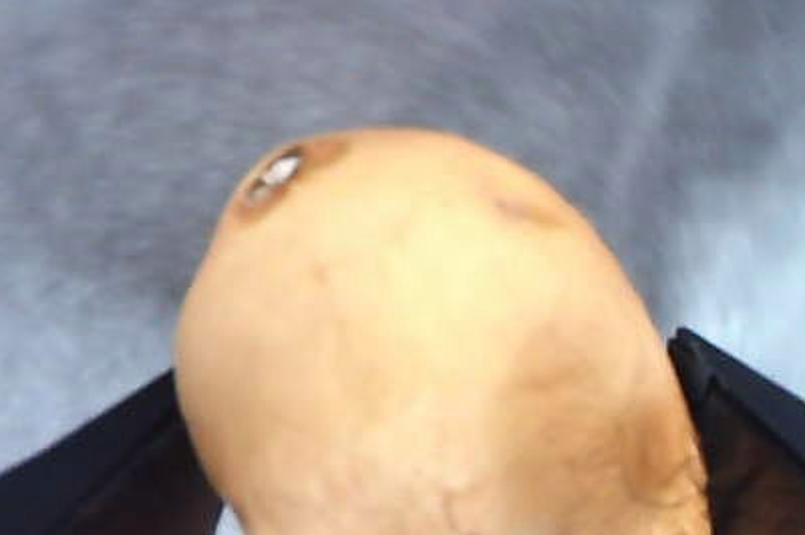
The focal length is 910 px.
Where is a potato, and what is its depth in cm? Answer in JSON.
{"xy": [431, 401], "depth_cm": 9.1}
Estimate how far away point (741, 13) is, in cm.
16.3
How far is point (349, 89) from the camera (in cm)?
14.3
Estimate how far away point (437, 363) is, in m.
0.09
